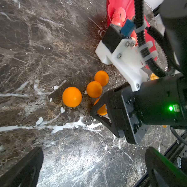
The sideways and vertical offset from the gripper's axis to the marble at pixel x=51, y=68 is 3 in to the left and 2 in up.
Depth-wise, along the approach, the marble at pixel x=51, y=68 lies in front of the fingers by 5 in.
